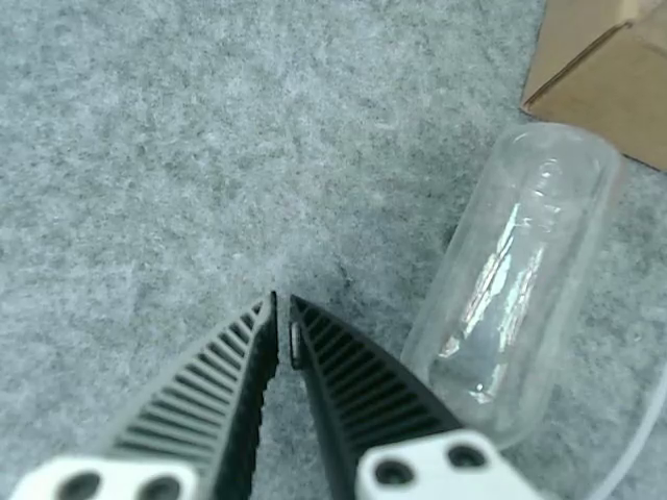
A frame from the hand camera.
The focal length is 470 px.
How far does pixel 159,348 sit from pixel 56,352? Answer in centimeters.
3.1 centimeters

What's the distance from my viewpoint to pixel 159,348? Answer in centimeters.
15.2 centimeters

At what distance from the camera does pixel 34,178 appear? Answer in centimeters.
15.8 centimeters

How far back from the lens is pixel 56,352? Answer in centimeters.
14.9 centimeters

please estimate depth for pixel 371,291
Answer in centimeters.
16.3 centimeters

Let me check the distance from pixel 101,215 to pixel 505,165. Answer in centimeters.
14.0 centimeters

